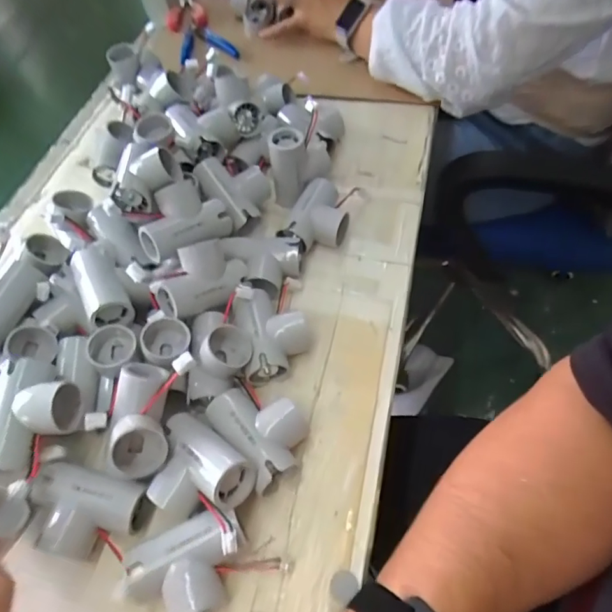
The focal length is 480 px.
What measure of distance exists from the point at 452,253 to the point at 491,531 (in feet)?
2.037

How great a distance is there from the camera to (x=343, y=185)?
1.677 feet

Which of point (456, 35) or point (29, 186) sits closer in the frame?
point (456, 35)

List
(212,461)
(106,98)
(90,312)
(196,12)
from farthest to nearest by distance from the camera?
1. (196,12)
2. (106,98)
3. (90,312)
4. (212,461)

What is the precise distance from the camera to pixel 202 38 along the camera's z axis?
0.688m

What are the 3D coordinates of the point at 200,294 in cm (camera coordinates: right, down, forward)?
(-8.3, -0.9, 37.9)

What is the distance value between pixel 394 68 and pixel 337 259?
0.870 feet

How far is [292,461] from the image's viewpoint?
1.084ft

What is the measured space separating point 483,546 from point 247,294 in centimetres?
23.6

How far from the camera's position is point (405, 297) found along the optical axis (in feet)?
1.406

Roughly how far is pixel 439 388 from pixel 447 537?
0.930 m

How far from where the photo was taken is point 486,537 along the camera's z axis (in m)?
0.265

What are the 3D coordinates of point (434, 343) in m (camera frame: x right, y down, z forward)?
(0.322, 0.095, 1.203)

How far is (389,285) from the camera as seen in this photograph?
1.424 feet

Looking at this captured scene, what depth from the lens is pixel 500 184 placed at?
634mm

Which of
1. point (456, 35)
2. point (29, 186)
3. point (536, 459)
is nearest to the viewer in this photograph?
point (536, 459)

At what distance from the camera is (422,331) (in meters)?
1.160

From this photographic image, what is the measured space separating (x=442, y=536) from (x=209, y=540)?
0.462 ft

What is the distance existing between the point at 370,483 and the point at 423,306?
95.2 centimetres

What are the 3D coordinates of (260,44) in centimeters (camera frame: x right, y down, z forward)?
(-6.4, -37.0, 67.8)

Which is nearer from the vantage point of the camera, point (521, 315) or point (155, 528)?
point (155, 528)

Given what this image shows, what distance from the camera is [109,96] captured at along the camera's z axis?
2.027 ft

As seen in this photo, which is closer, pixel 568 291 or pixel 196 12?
pixel 196 12
